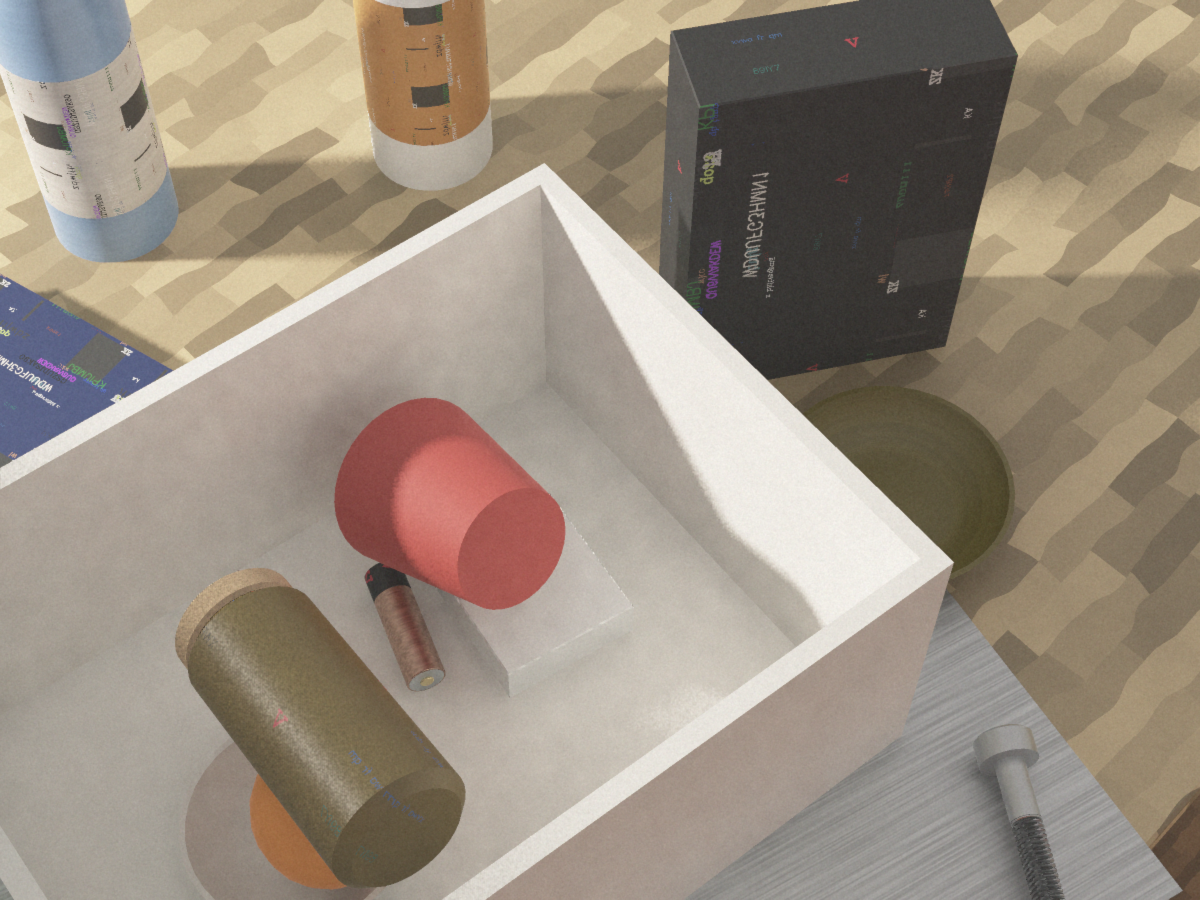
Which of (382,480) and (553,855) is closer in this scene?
(553,855)

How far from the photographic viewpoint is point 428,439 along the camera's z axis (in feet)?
3.09

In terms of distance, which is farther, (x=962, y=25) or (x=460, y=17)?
(x=460, y=17)

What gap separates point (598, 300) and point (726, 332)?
108 millimetres

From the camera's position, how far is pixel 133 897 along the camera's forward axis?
3.040ft

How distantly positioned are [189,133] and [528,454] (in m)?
0.33

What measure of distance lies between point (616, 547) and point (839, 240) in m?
0.20

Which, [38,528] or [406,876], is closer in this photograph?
[406,876]

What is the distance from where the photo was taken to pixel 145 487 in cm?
92.9

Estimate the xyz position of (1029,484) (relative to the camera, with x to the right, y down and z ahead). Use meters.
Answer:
(0.240, 0.019, 1.071)

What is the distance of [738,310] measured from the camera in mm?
1049

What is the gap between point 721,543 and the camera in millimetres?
1017

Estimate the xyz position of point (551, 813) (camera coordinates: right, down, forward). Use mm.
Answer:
(-24, 181, 953)

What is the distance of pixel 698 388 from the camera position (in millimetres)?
939

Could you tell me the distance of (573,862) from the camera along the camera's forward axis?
0.79 metres

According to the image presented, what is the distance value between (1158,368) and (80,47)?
63.3cm

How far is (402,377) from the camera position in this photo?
1.01m
